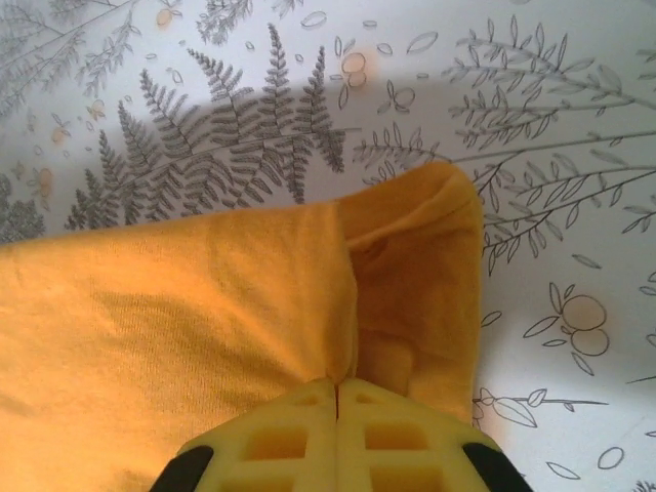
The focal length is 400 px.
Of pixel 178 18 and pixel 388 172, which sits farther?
pixel 178 18

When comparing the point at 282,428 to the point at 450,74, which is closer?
the point at 282,428

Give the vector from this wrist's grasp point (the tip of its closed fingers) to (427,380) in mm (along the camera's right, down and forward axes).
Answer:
(27, 4, 23)

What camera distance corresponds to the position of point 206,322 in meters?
0.13

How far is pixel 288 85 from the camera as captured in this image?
0.15 meters

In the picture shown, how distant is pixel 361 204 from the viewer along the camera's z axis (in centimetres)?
13.2

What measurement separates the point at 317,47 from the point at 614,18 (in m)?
0.09

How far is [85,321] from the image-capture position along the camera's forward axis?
0.484 ft

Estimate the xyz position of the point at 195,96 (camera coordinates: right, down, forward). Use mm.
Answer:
(-60, -65, 175)

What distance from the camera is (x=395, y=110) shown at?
0.14 metres

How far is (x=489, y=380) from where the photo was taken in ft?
0.38

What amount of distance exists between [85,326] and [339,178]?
109 mm

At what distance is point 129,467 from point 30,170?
171 mm

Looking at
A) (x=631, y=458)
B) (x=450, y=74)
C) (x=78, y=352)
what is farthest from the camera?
(x=78, y=352)

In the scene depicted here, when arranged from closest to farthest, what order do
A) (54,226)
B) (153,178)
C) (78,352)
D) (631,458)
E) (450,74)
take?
(631,458) → (450,74) → (78,352) → (153,178) → (54,226)

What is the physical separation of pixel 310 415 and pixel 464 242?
0.07 metres

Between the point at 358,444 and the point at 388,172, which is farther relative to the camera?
the point at 388,172

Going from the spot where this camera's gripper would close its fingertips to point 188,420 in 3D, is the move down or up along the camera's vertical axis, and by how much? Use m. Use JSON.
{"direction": "down", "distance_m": 0.026}

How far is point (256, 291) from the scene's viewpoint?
0.12 meters

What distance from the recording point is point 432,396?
0.12 metres

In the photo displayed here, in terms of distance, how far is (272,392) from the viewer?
130 mm

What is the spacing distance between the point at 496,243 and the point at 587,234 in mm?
24

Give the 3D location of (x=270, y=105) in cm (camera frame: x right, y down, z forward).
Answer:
(-2.4, -5.5, 15.7)

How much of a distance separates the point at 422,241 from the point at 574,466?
7.3 centimetres

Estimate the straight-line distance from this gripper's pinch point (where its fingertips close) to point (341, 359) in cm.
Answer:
1.5

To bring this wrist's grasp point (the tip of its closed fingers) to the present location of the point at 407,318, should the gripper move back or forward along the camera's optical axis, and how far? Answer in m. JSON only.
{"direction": "forward", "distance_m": 0.026}

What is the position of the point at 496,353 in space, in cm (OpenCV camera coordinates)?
(4.8, 3.1, 11.6)
